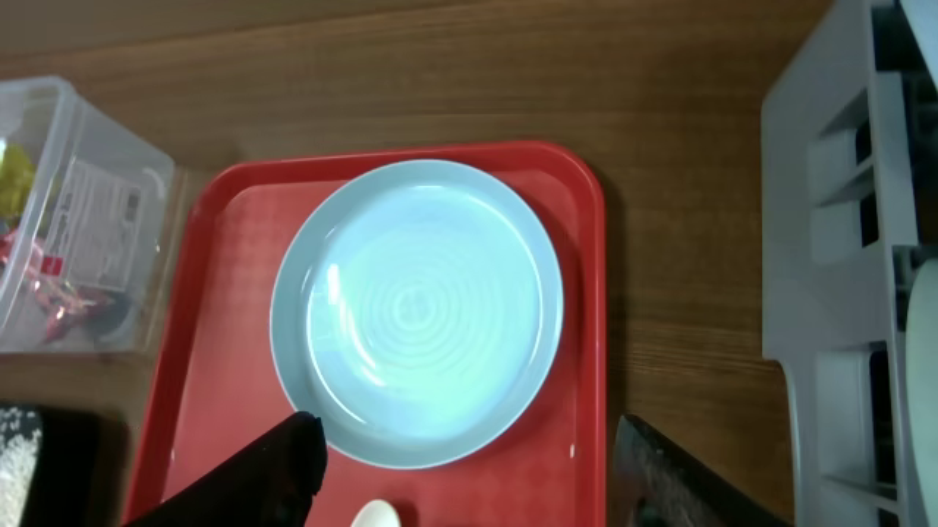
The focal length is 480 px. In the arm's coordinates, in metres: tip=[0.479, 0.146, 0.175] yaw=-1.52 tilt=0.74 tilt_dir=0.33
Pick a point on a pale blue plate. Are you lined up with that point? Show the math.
Pale blue plate: pixel (418, 305)
Where the gripper would land, going straight down: (544, 411)
Gap right in the image ≈ -0.076 m
Gap up in the image ≈ 0.064 m
Image right, in the arm's axes = (cos(yaw), sin(yaw)) = (cos(-1.52), sin(-1.52)) = (0.051, -0.999)
Image up, in the arm's axes = (-sin(yaw), cos(yaw)) = (0.999, 0.051)
Move = gap right × image right + gap up × image up = -0.076 × (0.051, -0.999) + 0.064 × (0.999, 0.051) = (0.060, 0.079) m
New position = tip + move = (0.479, 0.146) + (0.060, 0.079) = (0.539, 0.225) m
Distance to move = √(0.060² + 0.079²) = 0.099 m
Lined up (within 0.02 m)? 0.099 ≥ 0.02, so no
